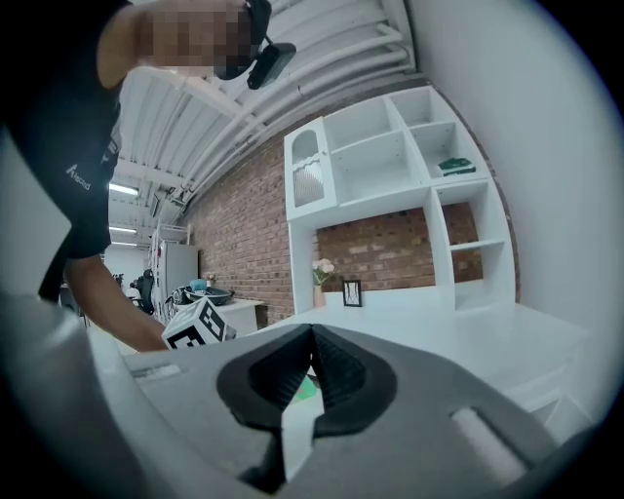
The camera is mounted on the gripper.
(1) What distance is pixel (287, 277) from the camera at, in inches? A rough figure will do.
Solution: 48 in
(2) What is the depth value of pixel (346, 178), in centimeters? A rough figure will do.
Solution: 92 cm
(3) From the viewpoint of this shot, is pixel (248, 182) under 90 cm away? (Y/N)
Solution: N
